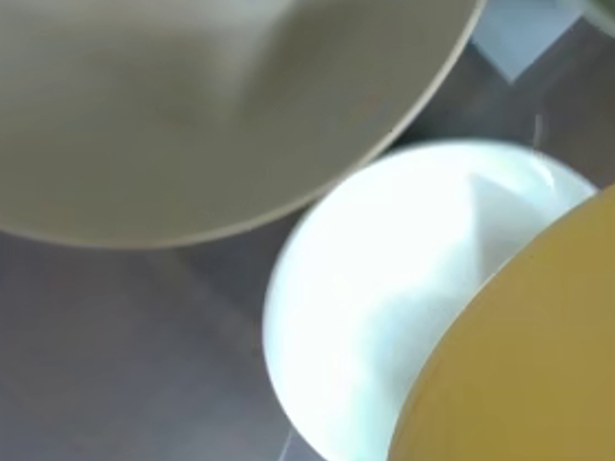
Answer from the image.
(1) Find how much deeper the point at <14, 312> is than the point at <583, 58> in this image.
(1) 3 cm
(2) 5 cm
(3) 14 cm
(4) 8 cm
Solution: (2)
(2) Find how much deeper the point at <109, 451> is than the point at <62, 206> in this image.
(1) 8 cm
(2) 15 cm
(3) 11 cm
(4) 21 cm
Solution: (3)
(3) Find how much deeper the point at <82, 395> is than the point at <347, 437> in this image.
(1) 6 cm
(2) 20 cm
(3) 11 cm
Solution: (1)
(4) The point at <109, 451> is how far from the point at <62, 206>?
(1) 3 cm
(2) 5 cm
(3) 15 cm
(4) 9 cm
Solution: (3)
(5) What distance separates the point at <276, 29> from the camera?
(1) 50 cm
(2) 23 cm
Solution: (2)
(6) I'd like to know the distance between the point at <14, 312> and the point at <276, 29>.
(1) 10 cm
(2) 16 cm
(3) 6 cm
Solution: (2)
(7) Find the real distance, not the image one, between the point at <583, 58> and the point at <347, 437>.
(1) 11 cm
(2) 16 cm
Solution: (2)
